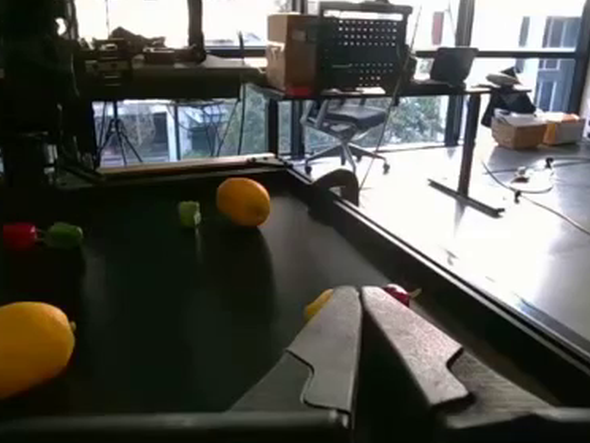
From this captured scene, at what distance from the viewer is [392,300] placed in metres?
0.09

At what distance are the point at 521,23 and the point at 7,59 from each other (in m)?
4.99

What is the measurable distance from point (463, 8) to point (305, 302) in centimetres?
445.5

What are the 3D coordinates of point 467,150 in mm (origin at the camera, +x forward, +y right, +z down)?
(3462, 1178, -486)

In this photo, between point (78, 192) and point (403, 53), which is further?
point (403, 53)

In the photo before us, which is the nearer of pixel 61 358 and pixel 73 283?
pixel 61 358

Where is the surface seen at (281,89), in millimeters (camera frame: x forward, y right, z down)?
(2548, -63, -650)

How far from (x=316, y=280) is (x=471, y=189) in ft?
11.23

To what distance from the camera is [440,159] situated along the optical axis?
14.624 feet

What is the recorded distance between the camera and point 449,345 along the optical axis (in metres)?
0.07

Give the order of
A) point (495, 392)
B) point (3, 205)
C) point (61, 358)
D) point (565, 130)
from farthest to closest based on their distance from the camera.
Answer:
point (565, 130) > point (3, 205) > point (61, 358) > point (495, 392)

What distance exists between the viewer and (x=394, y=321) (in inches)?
3.32

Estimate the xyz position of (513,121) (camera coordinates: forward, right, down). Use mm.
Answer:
(4747, 2058, -940)

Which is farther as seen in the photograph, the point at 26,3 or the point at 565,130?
the point at 565,130

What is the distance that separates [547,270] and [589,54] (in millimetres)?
3571

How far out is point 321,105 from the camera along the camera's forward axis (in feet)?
12.30

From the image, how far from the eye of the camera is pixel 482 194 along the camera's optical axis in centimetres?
356.2

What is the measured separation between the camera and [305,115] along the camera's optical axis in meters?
3.75

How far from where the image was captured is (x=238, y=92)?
1.14 meters

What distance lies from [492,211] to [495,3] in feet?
7.29

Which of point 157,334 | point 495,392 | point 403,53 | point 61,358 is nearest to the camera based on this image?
point 495,392

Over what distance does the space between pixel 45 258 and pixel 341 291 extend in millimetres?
521

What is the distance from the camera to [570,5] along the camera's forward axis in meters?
4.73
